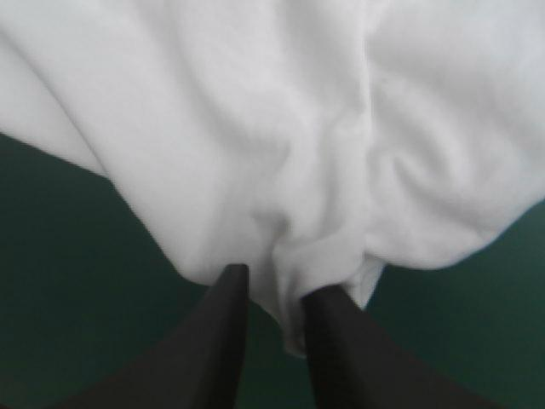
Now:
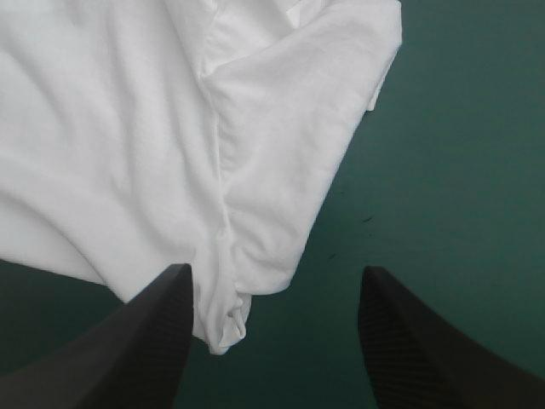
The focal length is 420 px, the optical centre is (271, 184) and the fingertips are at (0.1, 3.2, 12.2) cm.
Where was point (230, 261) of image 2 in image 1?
[364, 184]
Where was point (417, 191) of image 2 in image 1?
out of view
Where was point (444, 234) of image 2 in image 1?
out of view
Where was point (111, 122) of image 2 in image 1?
out of view
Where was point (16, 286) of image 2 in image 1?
out of view
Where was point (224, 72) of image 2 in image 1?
out of view
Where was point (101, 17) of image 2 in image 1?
out of view
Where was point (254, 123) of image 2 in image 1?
out of view
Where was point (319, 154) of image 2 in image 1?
out of view
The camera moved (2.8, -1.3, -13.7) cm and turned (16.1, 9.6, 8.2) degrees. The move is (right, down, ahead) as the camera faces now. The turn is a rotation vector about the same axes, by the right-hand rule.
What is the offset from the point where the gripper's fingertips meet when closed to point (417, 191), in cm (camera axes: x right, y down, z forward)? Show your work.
In image 1: out of view, so can't triangulate
Estimated depth ≈ 26.1 cm
Right of the camera = (x − centre x) × depth / focal length = (417 − 271) × 26.1 / 420 = 9.1 cm
Down from the camera = (y − centre y) × depth / focal length = (191 − 184) × 26.1 / 420 = 0.4 cm
From the fingertips = (right, down, depth) − fingertips = (9.1, 0.4, 26.1) − (0.1, 3.2, 12.2) = (9.0, -2.8, 13.9) cm
Would closing now pinch that exact spot? no
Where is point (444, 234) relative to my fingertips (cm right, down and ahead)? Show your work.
In image 1: out of view, so can't triangulate
Estimated depth ≈ 26.2 cm
Right of the camera = (x − centre x) × depth / focal length = (444 − 271) × 26.2 / 420 = 10.8 cm
Down from the camera = (y − centre y) × depth / focal length = (234 − 184) × 26.2 / 420 = 3.1 cm
From the fingertips = (right, down, depth) − fingertips = (10.8, 3.1, 26.2) − (0.1, 3.2, 12.2) = (10.7, -0.1, 14.0) cm
Would closing now pinch that exact spot? no
